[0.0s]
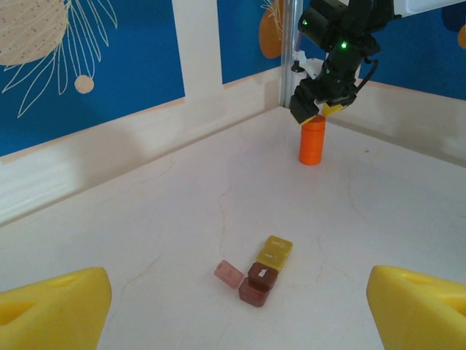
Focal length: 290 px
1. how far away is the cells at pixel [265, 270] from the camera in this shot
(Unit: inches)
16in
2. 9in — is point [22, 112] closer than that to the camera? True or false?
false
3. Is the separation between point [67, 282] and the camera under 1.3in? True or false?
false
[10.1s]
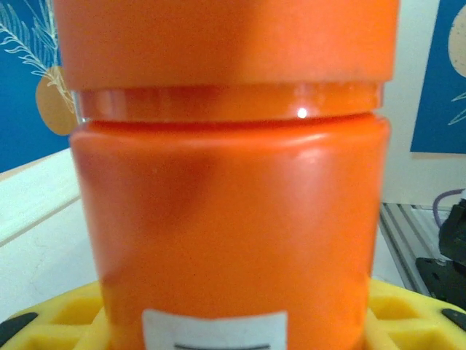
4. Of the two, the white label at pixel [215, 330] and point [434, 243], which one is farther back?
point [434, 243]
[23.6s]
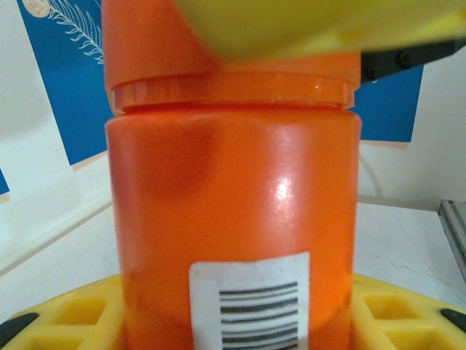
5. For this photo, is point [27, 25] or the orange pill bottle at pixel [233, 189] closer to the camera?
the orange pill bottle at pixel [233, 189]
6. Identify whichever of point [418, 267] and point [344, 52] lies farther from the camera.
point [418, 267]
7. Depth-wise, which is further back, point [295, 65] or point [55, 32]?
point [55, 32]
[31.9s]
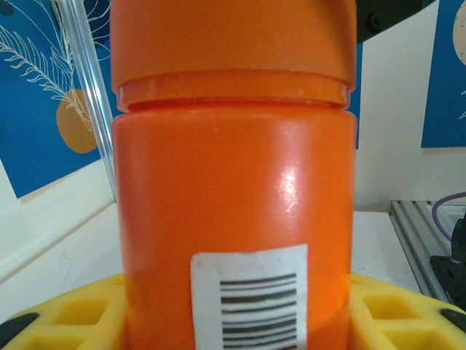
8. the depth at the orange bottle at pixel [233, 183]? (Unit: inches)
2in
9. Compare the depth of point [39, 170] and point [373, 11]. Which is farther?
point [39, 170]
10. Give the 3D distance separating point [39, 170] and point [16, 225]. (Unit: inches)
5in
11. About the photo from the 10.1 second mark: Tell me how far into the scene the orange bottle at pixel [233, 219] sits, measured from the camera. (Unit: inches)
2in
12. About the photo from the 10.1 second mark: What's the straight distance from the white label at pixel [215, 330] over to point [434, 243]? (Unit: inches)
23in
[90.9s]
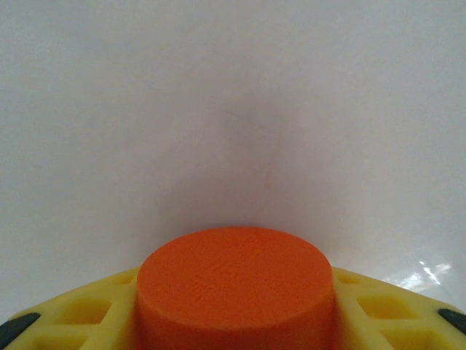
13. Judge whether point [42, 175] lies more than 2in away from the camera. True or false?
true
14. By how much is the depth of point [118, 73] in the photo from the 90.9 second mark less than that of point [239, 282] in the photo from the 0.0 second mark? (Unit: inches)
12in
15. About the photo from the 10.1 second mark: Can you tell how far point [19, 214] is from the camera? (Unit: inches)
23in
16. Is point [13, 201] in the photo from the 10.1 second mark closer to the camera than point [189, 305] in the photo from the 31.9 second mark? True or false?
false
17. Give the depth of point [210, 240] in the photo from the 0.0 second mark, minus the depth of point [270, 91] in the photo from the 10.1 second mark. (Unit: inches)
18in
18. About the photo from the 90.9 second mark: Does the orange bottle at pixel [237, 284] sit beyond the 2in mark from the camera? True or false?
true
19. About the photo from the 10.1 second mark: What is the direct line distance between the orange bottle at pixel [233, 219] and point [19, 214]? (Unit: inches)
28in
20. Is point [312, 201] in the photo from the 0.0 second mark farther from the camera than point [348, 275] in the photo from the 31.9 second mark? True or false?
true
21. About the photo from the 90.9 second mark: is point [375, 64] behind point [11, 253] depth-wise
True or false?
false
